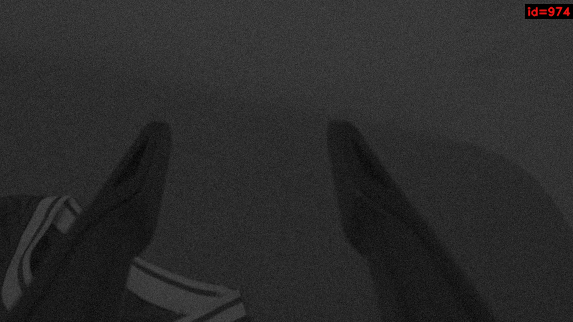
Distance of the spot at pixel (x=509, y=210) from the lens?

38.7 centimeters

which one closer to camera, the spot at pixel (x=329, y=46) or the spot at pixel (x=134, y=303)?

the spot at pixel (x=134, y=303)

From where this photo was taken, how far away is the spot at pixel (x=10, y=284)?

22.3 centimeters

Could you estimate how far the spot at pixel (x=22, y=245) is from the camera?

25.3 centimeters

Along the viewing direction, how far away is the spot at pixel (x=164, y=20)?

57.4 centimeters

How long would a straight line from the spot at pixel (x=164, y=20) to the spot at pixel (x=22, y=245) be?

41.9 centimeters

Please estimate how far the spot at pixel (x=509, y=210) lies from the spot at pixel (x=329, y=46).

31.6 centimeters

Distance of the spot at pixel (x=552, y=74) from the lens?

57.9 centimeters

